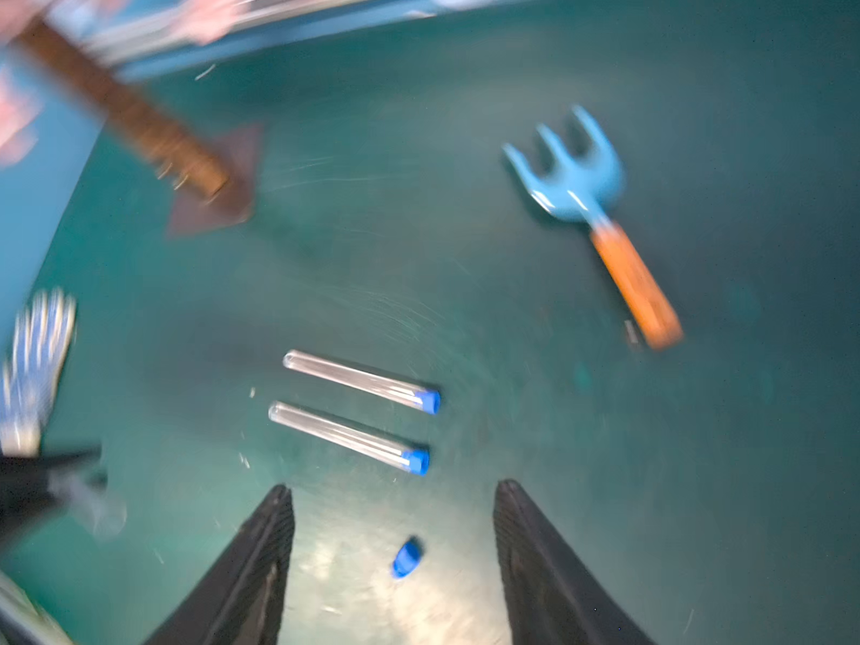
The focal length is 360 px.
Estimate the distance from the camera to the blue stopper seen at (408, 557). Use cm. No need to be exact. Relative to the camera, the blue stopper seen at (408, 557) sits at a depth of 27cm.
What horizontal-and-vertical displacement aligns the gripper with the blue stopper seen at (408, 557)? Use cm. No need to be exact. For the TCP to aim directly at the blue stopper seen at (408, 557), the required in-plane correction is 2cm right and 19cm down.
